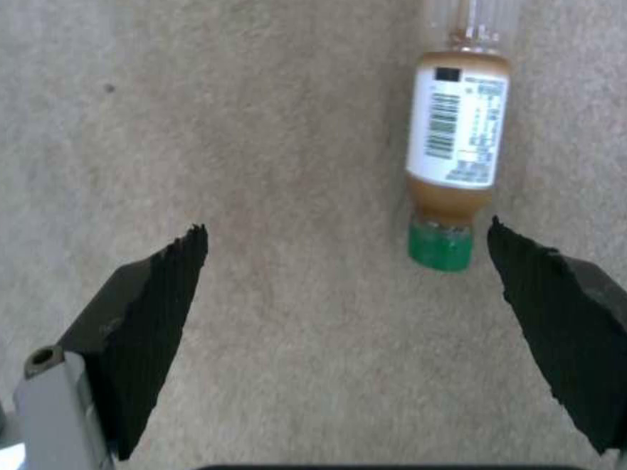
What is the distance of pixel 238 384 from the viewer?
287 mm

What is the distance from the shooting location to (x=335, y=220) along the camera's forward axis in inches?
9.52

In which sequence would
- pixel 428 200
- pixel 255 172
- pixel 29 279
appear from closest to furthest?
pixel 428 200, pixel 255 172, pixel 29 279

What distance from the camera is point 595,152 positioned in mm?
205

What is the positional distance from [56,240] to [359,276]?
0.258 meters

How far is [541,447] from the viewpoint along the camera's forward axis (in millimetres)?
240

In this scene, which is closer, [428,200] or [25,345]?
[428,200]

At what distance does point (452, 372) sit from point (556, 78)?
0.512ft

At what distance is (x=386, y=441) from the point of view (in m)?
0.267

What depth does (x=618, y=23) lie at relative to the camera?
0.185m

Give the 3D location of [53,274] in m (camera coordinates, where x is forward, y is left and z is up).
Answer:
(0.307, 0.228, -0.026)

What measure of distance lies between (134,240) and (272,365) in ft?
0.442

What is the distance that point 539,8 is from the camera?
0.628 ft

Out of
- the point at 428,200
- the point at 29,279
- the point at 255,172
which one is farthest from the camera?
the point at 29,279

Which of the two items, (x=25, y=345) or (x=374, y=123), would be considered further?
(x=25, y=345)

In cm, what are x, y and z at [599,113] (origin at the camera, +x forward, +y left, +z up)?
(19.9, -16.9, 5.4)

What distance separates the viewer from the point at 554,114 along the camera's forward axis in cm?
20.5

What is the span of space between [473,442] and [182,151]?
269 millimetres

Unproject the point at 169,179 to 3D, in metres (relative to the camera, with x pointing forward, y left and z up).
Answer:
(0.264, 0.109, 0.031)

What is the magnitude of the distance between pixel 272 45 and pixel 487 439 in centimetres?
25.8

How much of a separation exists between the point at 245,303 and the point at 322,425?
0.317 ft

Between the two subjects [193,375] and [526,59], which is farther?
[193,375]

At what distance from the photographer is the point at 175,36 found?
242 millimetres
